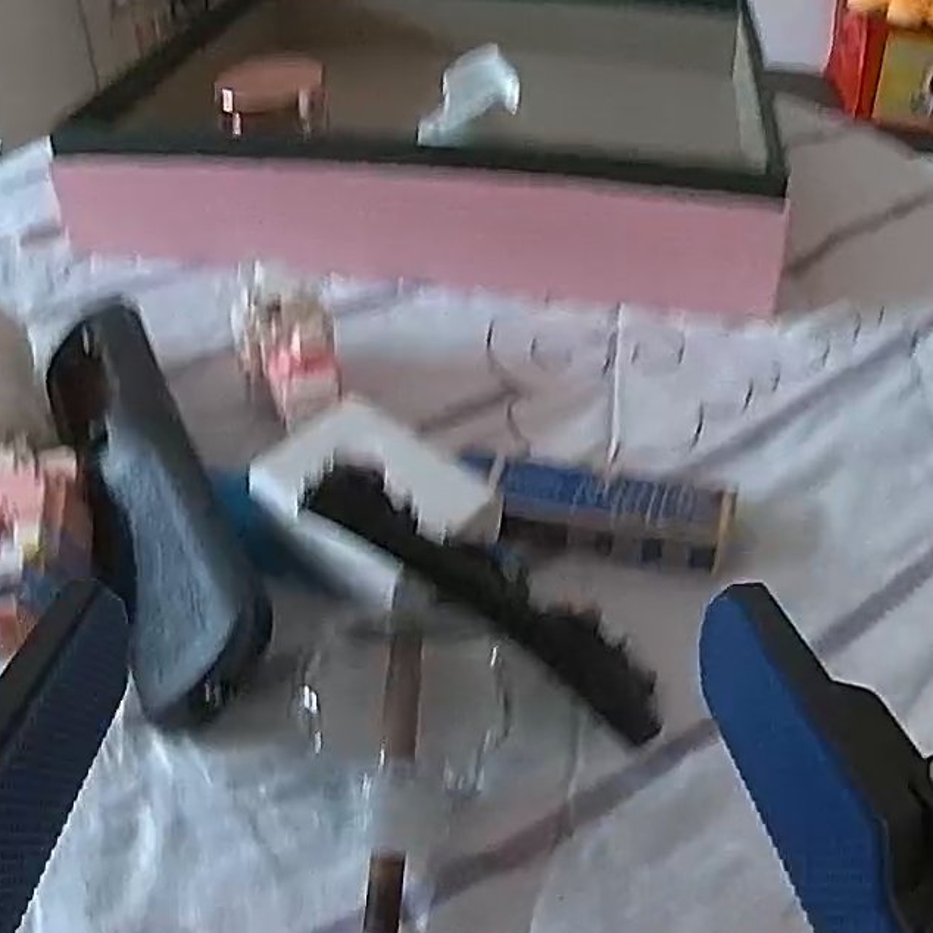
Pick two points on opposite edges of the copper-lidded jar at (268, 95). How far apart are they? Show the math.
Physical size ~ 4.4 cm
Endpoints: (215, 96), (324, 94)
Apparent size = sqrt((324 - 215)**2 + (96 - 94)**2) = 109 px
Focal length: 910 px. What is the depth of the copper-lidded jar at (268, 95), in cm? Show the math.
Distance = focal length * physical size / apparent size = 910 * 4.4 / 109 = 36.7 cm
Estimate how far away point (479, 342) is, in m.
0.301
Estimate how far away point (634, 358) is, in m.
0.289
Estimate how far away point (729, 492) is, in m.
0.224
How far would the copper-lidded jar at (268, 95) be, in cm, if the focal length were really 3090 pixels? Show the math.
Distance = focal length * physical size / apparent size = 3090 * 4.4 / 109 = 124.7 cm
